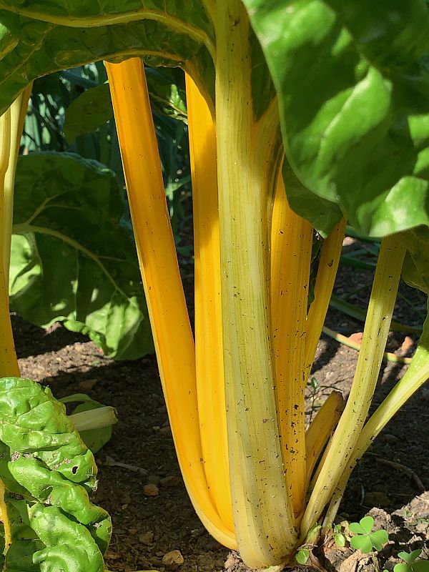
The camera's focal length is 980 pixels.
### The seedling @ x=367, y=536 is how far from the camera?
Around 22.6 inches.

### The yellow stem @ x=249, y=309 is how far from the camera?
Around 19.3 inches.

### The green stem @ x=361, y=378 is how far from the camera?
Around 21.9 inches.

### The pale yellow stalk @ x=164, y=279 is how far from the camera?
Around 23.2 inches.

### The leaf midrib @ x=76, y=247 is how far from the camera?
Around 33.3 inches.

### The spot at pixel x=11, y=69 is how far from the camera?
Around 18.5 inches.

